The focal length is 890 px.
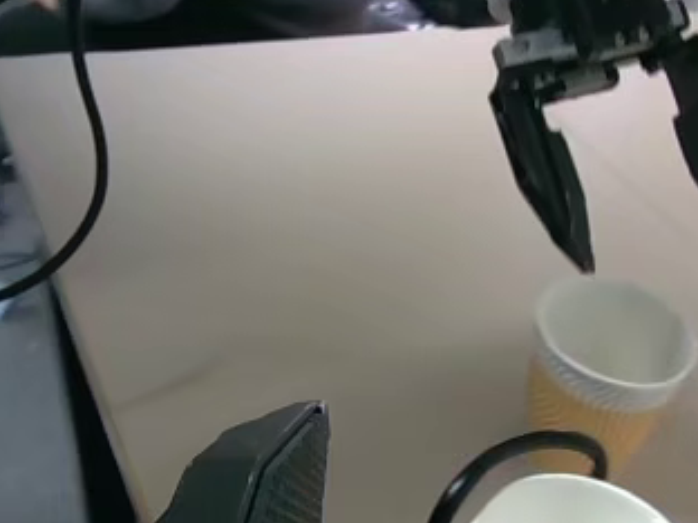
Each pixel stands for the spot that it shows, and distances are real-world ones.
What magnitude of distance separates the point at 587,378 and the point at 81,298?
0.261 m

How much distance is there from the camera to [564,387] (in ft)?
1.181

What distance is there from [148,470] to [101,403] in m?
0.047

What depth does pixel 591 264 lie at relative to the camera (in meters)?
0.341

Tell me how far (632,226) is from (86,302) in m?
0.346

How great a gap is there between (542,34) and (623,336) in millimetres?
147

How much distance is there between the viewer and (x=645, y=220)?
585 mm

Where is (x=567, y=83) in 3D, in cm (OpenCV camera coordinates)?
(8.4, -6.8, 33.6)

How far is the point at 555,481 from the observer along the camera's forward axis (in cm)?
26.5

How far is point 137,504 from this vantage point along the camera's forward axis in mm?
379

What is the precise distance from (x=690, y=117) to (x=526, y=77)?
6.6 centimetres

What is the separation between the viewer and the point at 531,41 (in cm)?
32.5

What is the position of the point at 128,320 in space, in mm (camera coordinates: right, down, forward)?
(-111, 31, 457)

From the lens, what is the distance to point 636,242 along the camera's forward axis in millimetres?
564

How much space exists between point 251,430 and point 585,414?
297 millimetres

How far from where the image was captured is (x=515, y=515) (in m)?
0.265

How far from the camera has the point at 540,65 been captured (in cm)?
32.4

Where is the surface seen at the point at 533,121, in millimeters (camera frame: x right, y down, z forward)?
(71, -53, 336)
